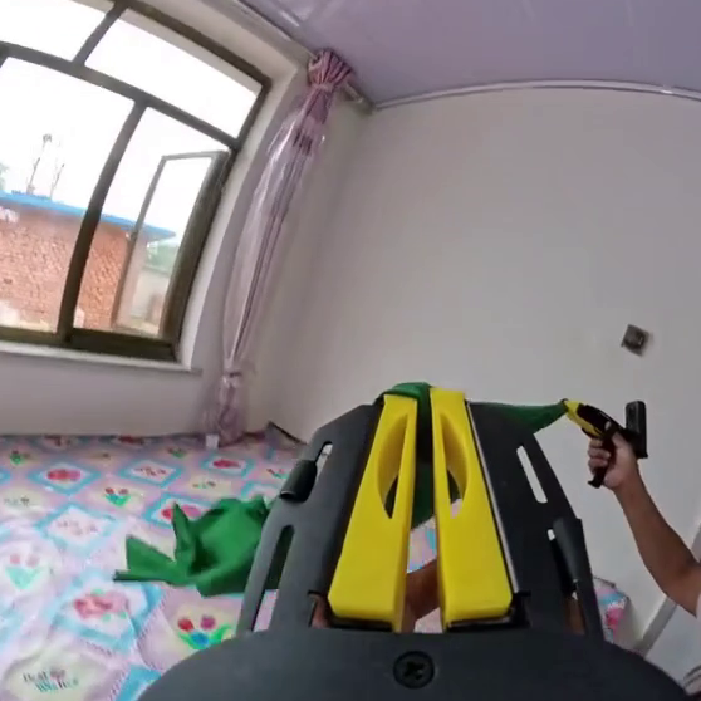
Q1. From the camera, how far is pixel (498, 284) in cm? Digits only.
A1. 154.9

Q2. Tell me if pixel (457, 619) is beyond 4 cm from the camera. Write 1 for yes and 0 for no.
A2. 1

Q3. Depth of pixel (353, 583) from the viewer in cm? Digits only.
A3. 6.1

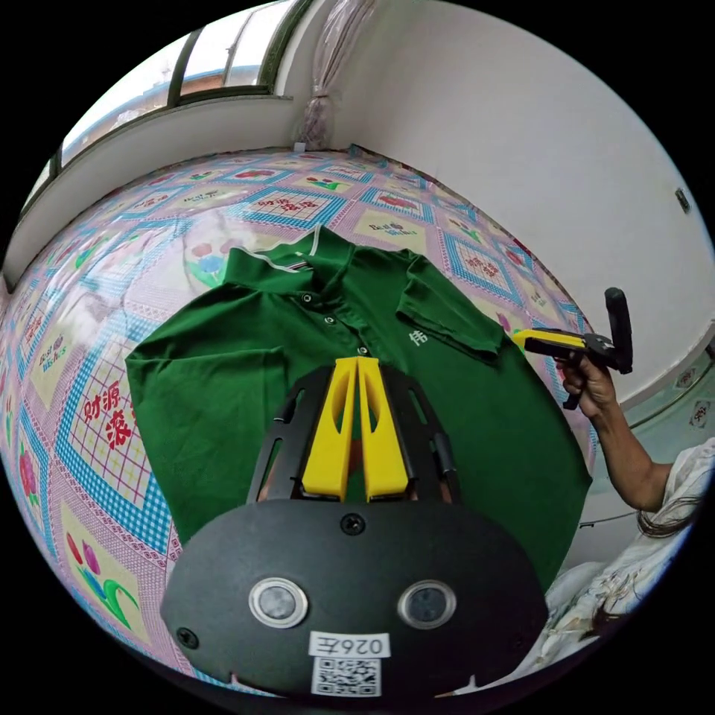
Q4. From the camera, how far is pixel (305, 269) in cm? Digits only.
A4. 28.5

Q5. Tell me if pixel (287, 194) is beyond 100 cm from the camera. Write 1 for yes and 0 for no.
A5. 0

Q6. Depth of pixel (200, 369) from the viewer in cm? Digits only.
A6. 18.8

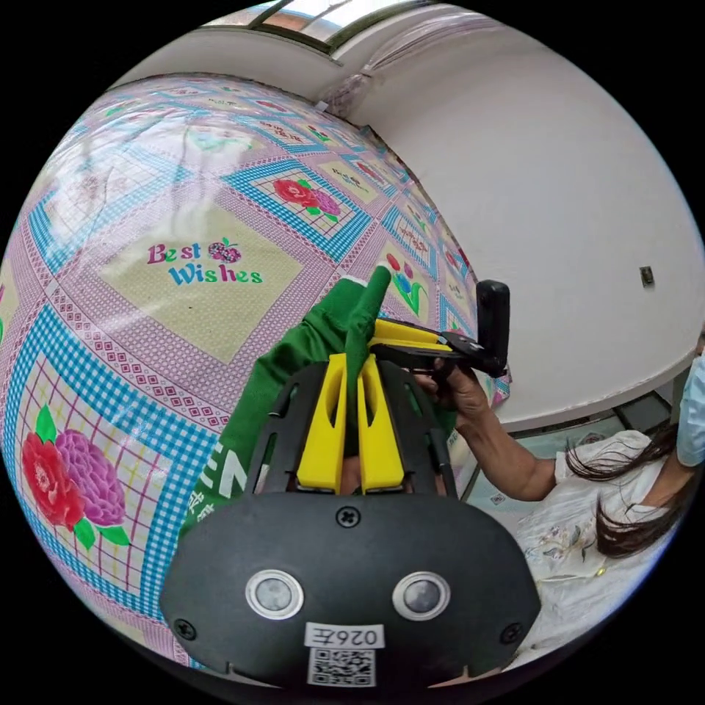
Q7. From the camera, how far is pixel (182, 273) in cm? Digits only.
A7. 17.2

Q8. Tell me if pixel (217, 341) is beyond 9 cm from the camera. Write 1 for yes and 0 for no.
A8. 1

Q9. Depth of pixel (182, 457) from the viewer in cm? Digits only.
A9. 14.2

